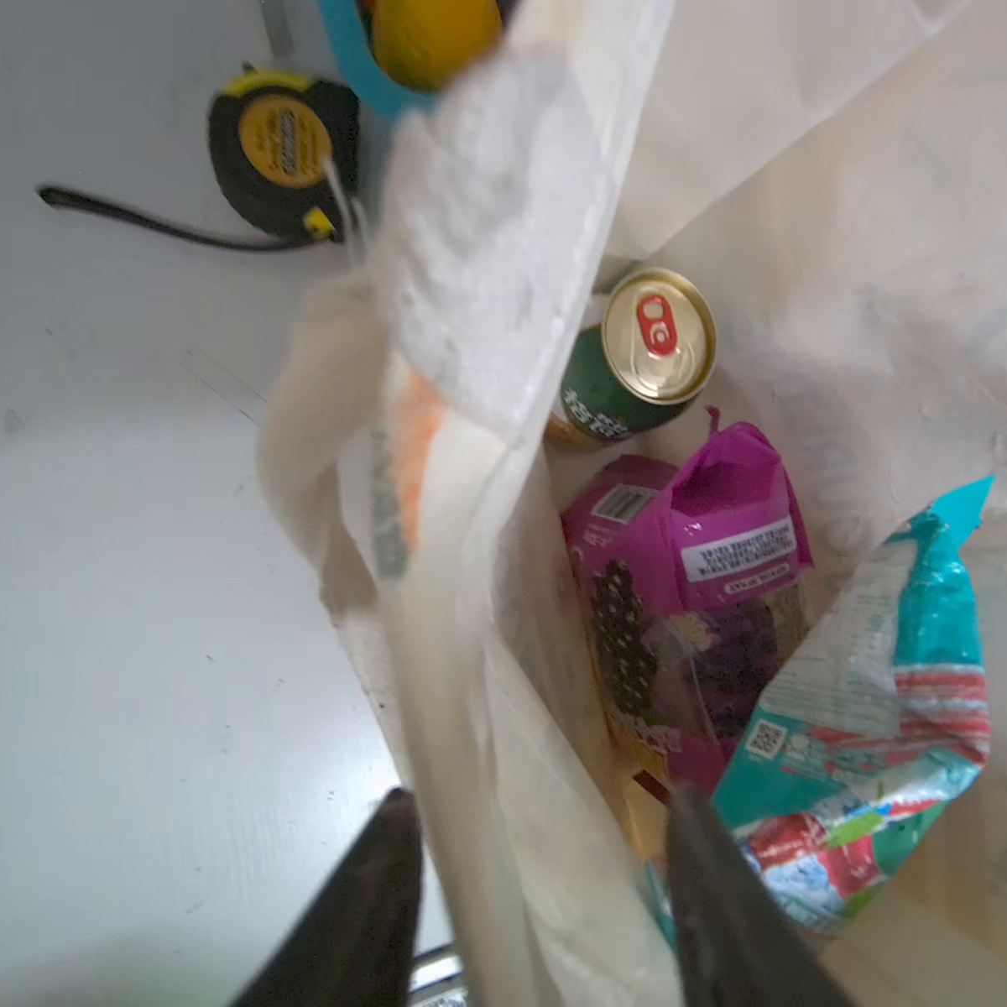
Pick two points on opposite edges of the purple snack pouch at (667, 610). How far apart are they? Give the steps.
Physical size ≈ 10.0 cm
Edges: (590, 628), (798, 581)
Size in pixels = √((798 - 590)² + (628 - 581)²) = 213 px
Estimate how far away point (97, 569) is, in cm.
27.8
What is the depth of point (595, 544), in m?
0.265
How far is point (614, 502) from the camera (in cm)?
26.6
